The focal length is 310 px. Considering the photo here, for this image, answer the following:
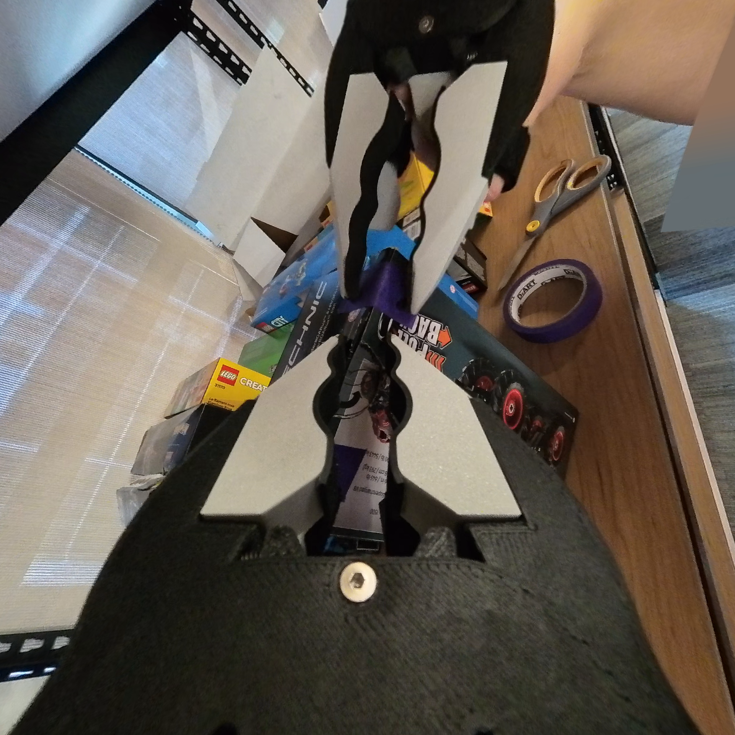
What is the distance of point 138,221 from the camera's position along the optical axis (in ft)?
1.914

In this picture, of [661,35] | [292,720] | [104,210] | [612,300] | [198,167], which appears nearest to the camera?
[292,720]

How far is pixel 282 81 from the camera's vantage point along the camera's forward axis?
46.3cm

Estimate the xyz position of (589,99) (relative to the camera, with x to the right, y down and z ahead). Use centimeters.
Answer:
(16.3, -19.7, 22.7)

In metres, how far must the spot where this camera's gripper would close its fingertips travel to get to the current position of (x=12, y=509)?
0.566

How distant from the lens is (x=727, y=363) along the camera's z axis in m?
1.074

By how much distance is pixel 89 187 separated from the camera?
539 millimetres

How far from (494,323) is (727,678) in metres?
0.343

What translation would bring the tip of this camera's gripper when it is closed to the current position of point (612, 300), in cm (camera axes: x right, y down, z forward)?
(25.3, -5.5, 16.5)

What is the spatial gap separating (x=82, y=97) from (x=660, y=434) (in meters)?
0.961

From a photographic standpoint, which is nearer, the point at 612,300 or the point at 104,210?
the point at 612,300

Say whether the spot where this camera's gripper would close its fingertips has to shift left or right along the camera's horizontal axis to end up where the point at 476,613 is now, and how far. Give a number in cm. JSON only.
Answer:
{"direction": "right", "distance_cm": 1.7}

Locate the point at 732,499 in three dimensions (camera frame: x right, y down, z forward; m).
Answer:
(1.122, 0.407, 0.949)

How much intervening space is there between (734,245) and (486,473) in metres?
1.841

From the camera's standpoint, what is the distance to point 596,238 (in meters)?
0.356

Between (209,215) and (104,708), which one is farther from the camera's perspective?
(209,215)

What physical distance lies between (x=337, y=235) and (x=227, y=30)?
1.066m

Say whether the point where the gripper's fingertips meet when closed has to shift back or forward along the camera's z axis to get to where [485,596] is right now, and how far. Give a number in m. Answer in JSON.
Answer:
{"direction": "back", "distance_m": 0.104}

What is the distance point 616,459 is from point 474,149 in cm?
27.7

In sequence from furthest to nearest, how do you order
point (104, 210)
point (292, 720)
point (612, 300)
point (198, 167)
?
point (198, 167) → point (104, 210) → point (612, 300) → point (292, 720)

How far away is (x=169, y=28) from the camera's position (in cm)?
69.1

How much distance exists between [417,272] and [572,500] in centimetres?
10.7

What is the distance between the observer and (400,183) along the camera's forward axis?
15.49 inches

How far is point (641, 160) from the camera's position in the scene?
5.194 ft

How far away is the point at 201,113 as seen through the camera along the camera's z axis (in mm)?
734

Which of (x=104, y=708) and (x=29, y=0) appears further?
(x=29, y=0)

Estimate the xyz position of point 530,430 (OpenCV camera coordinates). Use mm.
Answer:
(127, 49, 241)
